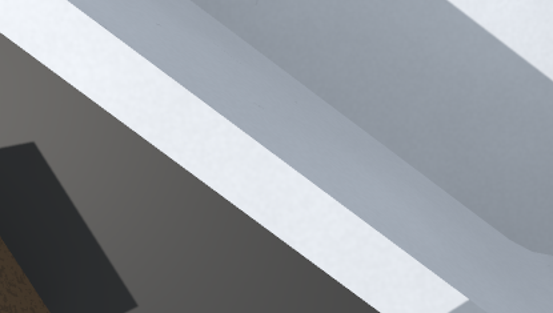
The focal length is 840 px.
depth reading for the spot at pixel (x=503, y=35) (inches) = 5.2
distance from the spot at pixel (x=503, y=35) to the spot at pixel (x=480, y=85) (inches) = 0.3
the spot at pixel (x=197, y=5) range from camera (inches) = 5.5
